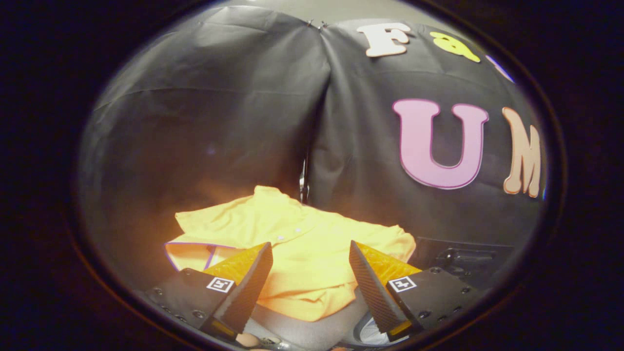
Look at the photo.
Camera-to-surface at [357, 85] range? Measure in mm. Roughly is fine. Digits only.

444

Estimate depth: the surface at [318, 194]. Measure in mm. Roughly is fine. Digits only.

591

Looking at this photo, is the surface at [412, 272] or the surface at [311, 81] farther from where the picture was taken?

surface at [311, 81]

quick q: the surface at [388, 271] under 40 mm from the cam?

No.

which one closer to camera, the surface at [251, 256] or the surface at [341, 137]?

surface at [251, 256]

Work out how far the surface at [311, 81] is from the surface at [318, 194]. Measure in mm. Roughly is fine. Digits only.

469

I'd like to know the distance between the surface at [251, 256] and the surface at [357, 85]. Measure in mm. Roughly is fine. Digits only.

595

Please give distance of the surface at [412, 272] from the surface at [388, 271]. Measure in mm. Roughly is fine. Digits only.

18

